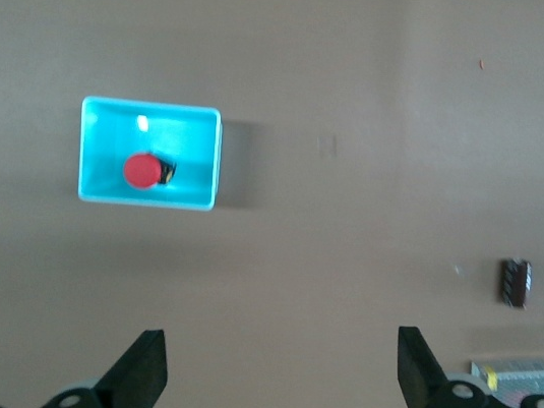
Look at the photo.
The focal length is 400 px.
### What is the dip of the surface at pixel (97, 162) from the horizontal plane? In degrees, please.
85°

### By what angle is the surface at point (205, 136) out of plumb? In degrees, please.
88°

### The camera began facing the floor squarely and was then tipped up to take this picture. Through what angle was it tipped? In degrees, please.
8°

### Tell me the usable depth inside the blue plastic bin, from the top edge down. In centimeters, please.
6.7 centimeters

